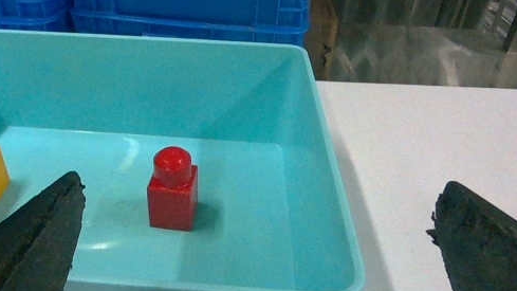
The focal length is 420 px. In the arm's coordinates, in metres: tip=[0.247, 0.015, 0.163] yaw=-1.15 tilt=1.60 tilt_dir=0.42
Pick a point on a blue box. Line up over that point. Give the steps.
Blue box: pixel (330, 180)
Spot straight below the gripper: below the picture
Error right in the picture ≈ 0.047 m
Error up in the picture ≈ 0.094 m
Picture right, in the arm's axes = (cos(yaw), sin(yaw)) = (cos(-1.15), sin(-1.15)) = (0.408, -0.913)
Picture up, in the arm's axes = (-sin(yaw), cos(yaw)) = (0.913, 0.408)
Move = error right × picture right + error up × picture up = 0.047 × (0.408, -0.913) + 0.094 × (0.913, 0.408) = (0.105, -0.005) m
New position = tip + move = (0.247, 0.015) + (0.105, -0.005) = (0.352, 0.010) m
Distance to move = √(0.105² + (-0.005)²) = 0.105 m
Lined up already (within 0.02 m)? 0.105 ≥ 0.02, so no
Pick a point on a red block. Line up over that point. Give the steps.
Red block: pixel (174, 188)
Spot straight below the gripper: below the picture
Error right in the picture ≈ -0.042 m
Error up in the picture ≈ 0.144 m
Picture right, in the arm's axes = (cos(yaw), sin(yaw)) = (cos(-1.15), sin(-1.15)) = (0.408, -0.913)
Picture up, in the arm's axes = (-sin(yaw), cos(yaw)) = (0.913, 0.408)
Move = error right × picture right + error up × picture up = -0.042 × (0.408, -0.913) + 0.144 × (0.913, 0.408) = (0.114, 0.097) m
New position = tip + move = (0.247, 0.015) + (0.114, 0.097) = (0.361, 0.112) m
Distance to move = √(0.114² + 0.097²) = 0.150 m
Lined up already (within 0.02 m)? 0.150 ≥ 0.02, so no
